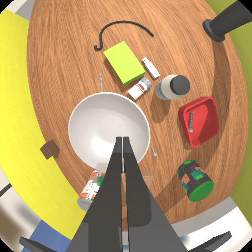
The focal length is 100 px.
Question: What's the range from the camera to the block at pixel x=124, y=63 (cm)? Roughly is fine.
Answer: 19 centimeters

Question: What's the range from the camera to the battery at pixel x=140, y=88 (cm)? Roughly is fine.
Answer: 20 centimeters

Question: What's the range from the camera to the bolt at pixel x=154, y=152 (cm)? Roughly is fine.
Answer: 26 centimeters

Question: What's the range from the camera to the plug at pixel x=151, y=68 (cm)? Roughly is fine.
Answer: 21 centimeters

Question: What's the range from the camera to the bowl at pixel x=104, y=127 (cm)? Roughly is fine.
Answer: 25 centimeters

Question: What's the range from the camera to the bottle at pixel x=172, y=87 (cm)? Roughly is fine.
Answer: 14 centimeters

